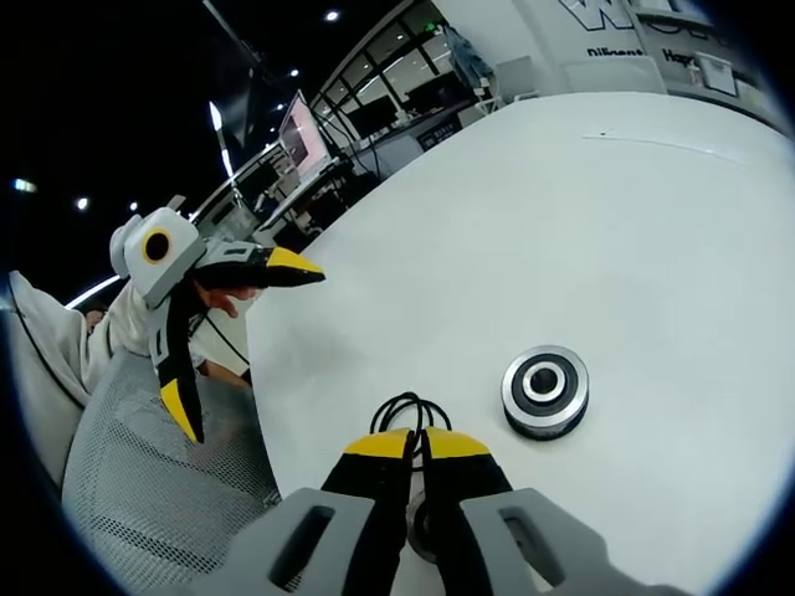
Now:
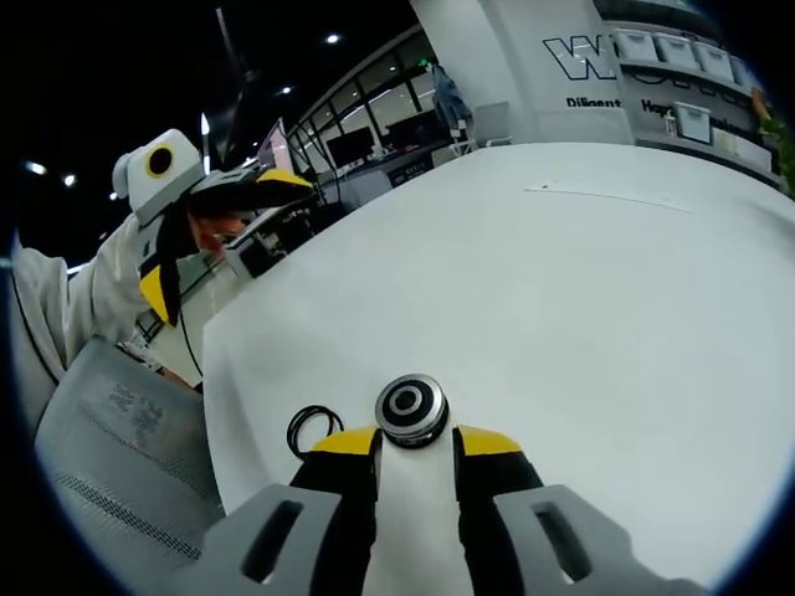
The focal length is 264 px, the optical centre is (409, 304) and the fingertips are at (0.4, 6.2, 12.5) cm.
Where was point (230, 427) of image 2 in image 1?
[289, 426]
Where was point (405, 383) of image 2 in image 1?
[537, 358]
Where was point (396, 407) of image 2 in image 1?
[532, 390]
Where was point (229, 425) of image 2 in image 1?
[287, 423]
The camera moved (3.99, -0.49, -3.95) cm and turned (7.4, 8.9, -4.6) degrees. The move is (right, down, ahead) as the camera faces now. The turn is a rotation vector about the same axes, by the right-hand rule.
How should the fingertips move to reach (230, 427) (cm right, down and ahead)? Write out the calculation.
Same point in image 1: (289, 426)
Lens distortion: too large to triangulate
Depth ≈ 19.3 cm
Right of the camera ≈ -17.6 cm
Down from the camera ≈ 12.1 cm
From the fingertips = (right, down, depth) − fingertips = (-17.6, 12.1, 19.3) − (0.4, 6.2, 12.5) = (-18.0, 5.9, 6.8) cm
Would closing now pinch that exact spot? no
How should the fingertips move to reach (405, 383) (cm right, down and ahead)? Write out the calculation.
Same point in image 1: (537, 358)
Lens distortion: too large to triangulate
Depth ≈ 15.3 cm
Right of the camera = (x − centre x) × depth / focal length = (405 − 409) × 15.3 / 264 = -0.2 cm
Down from the camera = (y − centre y) × depth / focal length = (383 − 304) × 15.3 / 264 = 4.6 cm
From the fingertips = (right, down, depth) − fingertips = (-0.2, 4.6, 15.3) − (0.4, 6.2, 12.5) = (-0.6, -1.6, 2.8) cm
Would closing now pinch that exact spot? no
